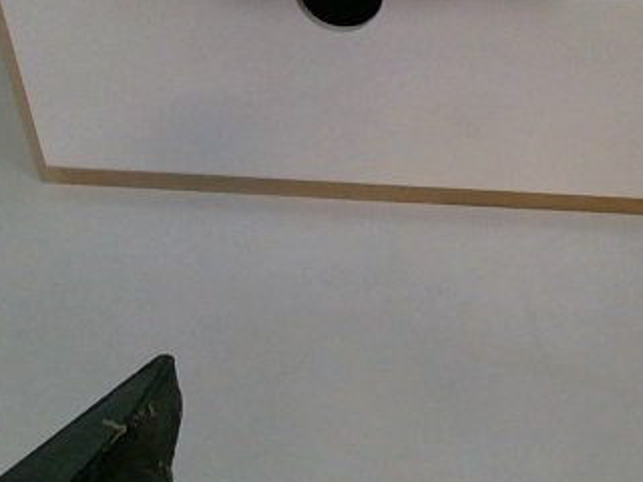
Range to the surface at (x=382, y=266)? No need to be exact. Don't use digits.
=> three hundred seventy-one millimetres
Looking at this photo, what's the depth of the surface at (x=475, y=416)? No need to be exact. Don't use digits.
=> two hundred ninety-one millimetres
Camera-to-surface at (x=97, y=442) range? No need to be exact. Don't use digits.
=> eighty-five millimetres
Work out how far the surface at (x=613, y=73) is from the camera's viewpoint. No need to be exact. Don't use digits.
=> three hundred forty-two millimetres
